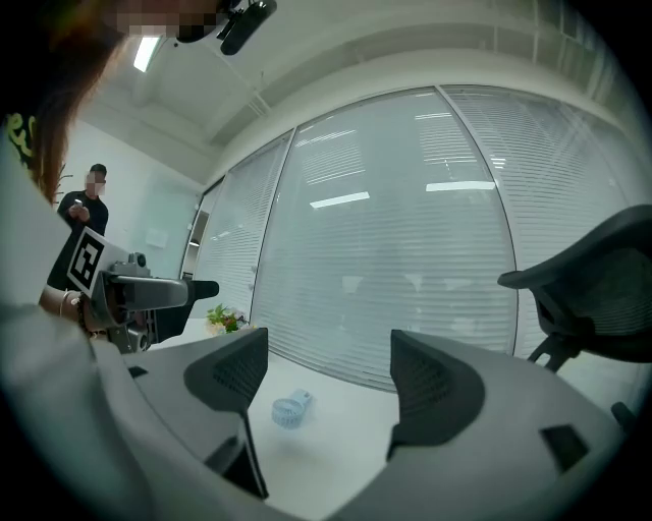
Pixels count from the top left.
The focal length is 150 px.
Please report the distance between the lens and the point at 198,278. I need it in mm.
~1217mm
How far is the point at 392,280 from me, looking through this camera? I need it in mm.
~479mm
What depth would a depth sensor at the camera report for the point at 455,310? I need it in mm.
~363mm
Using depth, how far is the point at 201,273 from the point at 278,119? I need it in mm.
~1801mm
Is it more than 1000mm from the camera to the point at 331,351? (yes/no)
no
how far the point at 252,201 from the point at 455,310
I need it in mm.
~1280mm
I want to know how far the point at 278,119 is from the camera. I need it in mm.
~1318mm
